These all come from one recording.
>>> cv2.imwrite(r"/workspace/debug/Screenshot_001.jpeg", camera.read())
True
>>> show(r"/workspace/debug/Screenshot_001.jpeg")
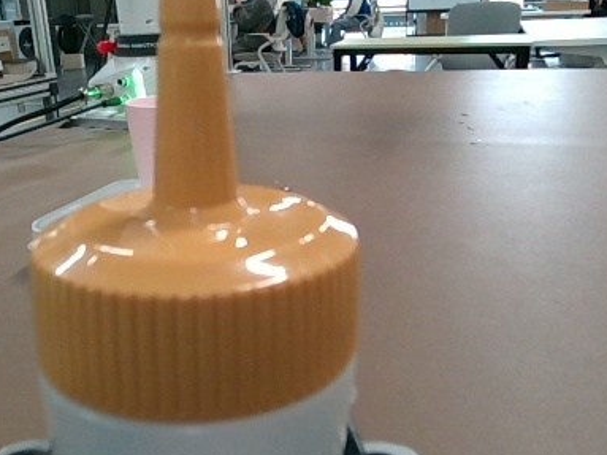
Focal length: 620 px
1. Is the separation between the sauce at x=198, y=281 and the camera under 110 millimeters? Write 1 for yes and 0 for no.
1
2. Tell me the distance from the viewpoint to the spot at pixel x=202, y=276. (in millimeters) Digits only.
84
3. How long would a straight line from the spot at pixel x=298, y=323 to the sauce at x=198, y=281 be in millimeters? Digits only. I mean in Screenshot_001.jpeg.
16
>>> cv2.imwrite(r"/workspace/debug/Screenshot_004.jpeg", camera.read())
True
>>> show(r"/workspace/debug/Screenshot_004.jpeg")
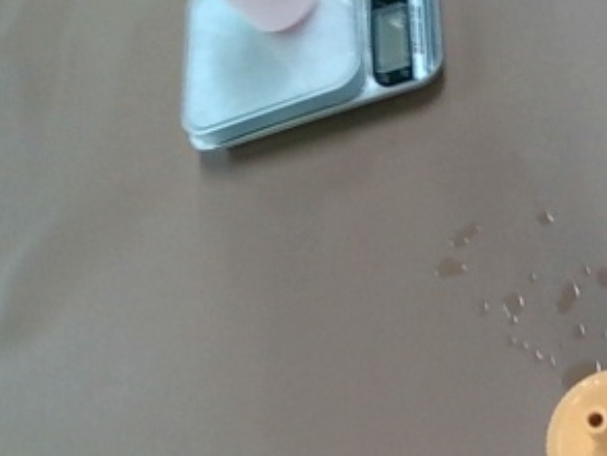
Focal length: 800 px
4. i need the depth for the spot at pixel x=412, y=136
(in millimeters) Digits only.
556
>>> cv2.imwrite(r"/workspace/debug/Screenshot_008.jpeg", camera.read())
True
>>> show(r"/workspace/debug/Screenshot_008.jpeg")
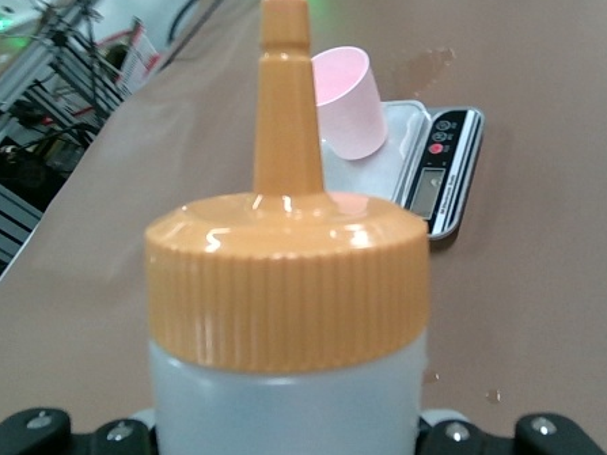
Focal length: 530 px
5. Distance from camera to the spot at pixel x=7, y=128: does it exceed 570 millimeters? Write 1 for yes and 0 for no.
1
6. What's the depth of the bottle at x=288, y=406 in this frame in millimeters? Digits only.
92
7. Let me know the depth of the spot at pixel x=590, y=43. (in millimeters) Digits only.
486
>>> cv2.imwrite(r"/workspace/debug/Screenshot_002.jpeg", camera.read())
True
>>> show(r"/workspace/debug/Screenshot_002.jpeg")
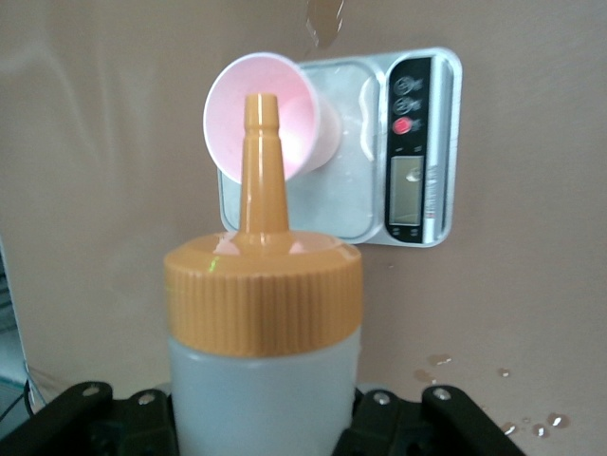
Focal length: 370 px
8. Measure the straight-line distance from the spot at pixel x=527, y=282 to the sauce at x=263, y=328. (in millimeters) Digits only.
278
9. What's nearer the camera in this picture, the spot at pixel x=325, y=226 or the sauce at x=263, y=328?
sauce at x=263, y=328
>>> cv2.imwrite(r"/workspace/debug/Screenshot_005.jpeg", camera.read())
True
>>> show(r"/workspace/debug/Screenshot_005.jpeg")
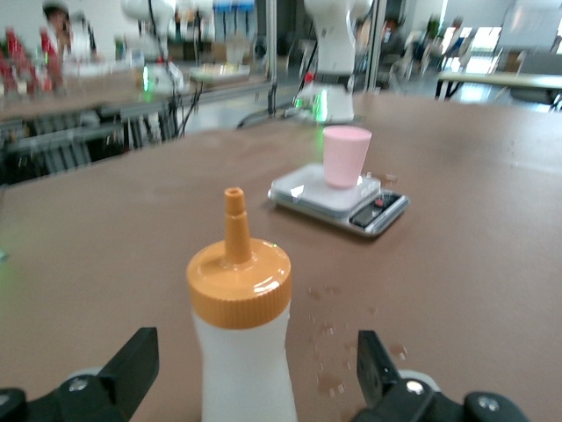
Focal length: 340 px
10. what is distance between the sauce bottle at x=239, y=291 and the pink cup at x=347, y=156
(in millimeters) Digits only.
403
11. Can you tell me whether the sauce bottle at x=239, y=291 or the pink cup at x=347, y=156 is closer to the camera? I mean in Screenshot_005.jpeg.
sauce bottle
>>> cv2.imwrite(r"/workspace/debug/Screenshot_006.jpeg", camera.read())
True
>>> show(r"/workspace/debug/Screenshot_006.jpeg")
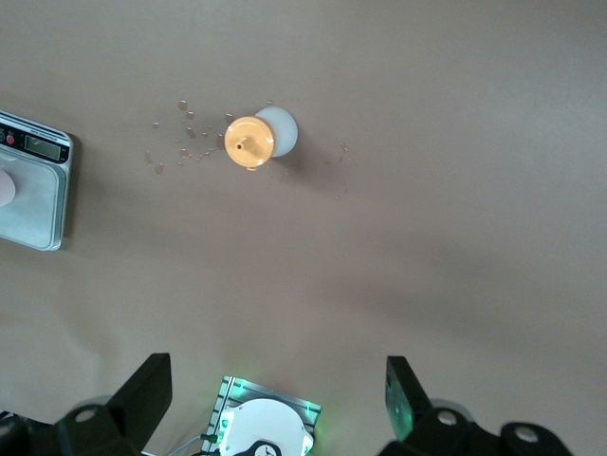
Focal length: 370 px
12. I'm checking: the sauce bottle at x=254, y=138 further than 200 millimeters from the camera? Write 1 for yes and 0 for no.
1
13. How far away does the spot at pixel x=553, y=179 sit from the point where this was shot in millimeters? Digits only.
533
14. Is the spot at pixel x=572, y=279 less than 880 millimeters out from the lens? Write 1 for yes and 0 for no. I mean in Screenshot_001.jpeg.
1
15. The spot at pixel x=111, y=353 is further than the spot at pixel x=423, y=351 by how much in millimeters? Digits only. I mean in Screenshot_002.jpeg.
168
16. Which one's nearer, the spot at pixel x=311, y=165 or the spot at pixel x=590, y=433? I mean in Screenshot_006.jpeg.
spot at pixel x=311, y=165
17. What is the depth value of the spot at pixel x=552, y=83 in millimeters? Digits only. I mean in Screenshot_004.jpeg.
516
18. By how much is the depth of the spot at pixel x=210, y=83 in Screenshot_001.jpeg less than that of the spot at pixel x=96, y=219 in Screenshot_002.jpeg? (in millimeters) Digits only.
366
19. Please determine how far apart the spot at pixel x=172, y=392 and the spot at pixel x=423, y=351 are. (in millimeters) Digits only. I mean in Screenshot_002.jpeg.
284
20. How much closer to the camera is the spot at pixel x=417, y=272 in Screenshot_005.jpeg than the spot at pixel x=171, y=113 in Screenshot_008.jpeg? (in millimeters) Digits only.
362
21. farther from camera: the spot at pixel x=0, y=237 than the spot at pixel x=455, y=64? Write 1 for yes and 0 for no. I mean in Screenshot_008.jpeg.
1
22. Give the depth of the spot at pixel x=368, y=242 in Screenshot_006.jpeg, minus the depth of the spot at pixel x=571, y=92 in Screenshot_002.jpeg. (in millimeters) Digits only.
331
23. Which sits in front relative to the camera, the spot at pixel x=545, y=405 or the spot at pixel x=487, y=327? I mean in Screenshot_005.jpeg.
spot at pixel x=545, y=405
